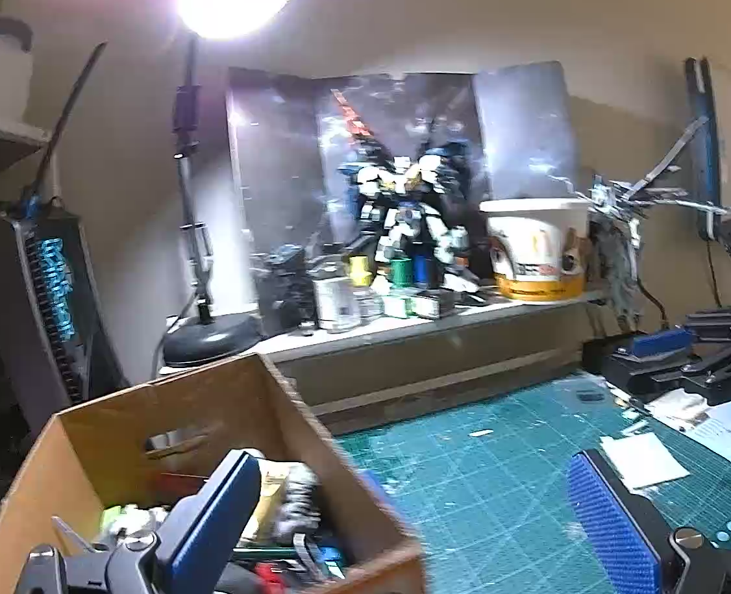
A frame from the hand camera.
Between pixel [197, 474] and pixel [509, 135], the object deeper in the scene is pixel [509, 135].
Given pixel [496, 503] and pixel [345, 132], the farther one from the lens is pixel [345, 132].
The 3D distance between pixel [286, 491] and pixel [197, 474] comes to eighteen centimetres.
